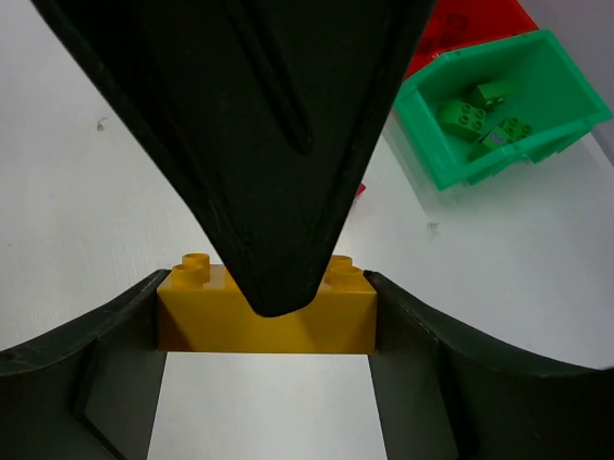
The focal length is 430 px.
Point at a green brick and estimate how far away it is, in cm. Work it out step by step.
Pixel: (459, 119)
Edge pixels: (438, 110), (481, 127)
Size in pixels = sqrt((481 - 438)^2 + (127 - 110)^2) = 46 px
Physical size ≈ 5.0 cm
Distance from the camera = focal length * physical size / size in pixels = 430 * 5.0 / 46 = 46.7 cm
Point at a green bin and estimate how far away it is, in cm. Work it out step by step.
Pixel: (554, 99)
Edge pixels: (414, 146), (575, 66)
Size in pixels = sqrt((575 - 414)^2 + (146 - 66)^2) = 180 px
Physical size ≈ 18.3 cm
Distance from the camera = focal length * physical size / size in pixels = 430 * 18.3 / 180 = 43.7 cm
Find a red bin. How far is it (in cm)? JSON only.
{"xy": [477, 10], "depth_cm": 50.7}
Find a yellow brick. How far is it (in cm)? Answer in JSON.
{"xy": [206, 314], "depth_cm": 12.3}
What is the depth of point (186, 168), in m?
0.072
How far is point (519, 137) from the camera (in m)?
0.458
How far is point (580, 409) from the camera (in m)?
0.046
